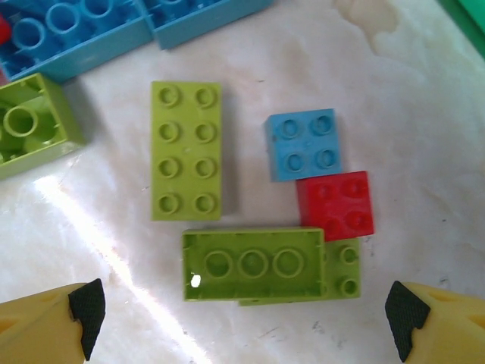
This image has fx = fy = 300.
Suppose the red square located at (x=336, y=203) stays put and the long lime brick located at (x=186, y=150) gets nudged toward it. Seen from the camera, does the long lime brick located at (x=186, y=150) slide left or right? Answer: right
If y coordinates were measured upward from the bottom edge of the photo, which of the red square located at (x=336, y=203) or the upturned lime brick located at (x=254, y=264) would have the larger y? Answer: the red square
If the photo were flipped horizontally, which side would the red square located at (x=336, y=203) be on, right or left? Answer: left
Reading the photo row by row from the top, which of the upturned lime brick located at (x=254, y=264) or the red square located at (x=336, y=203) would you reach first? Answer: the red square
